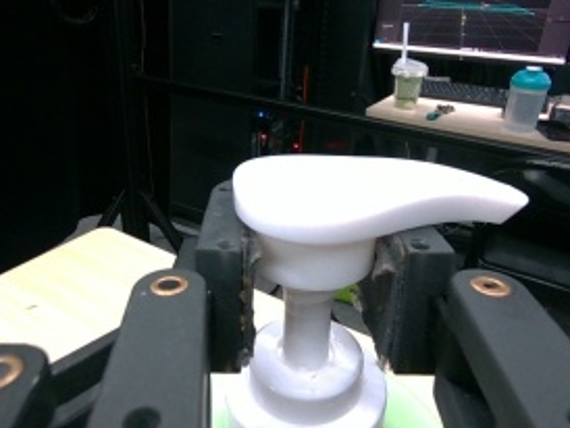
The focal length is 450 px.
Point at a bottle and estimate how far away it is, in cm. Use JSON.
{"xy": [531, 79], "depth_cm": 108.7}
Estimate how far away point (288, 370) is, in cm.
10.3
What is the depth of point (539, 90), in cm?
109.0
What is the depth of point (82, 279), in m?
0.710
